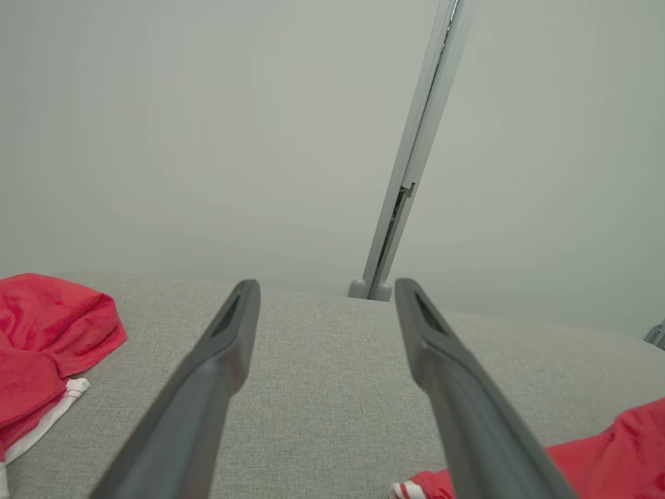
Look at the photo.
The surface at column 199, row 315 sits 15.4 in from the camera.
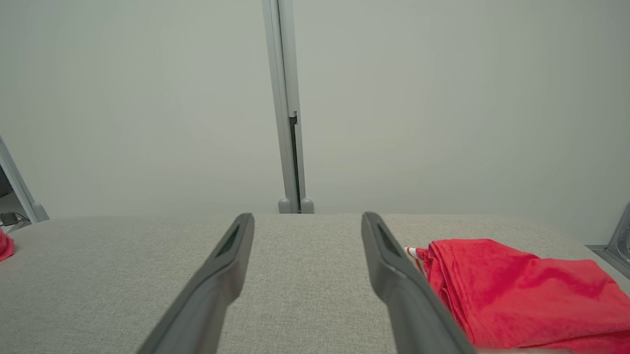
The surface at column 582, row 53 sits 24.1 in from the camera.
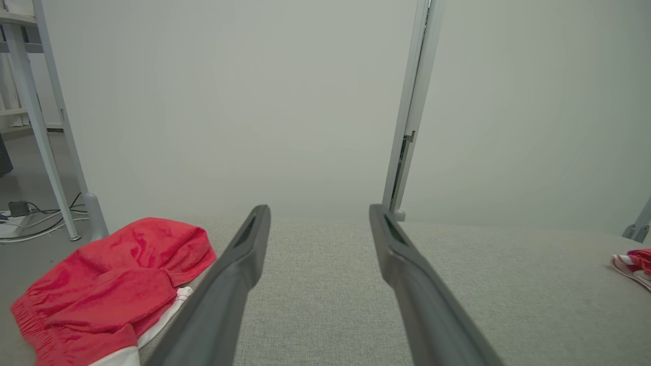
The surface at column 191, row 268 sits 12.5 in from the camera.
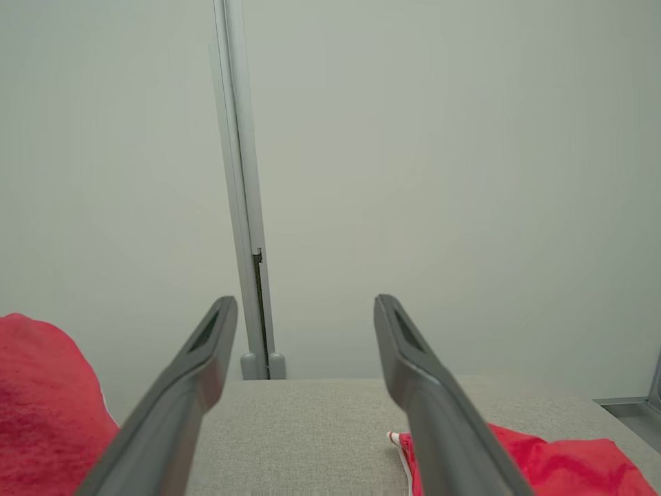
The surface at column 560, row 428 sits 14.7 in from the camera.
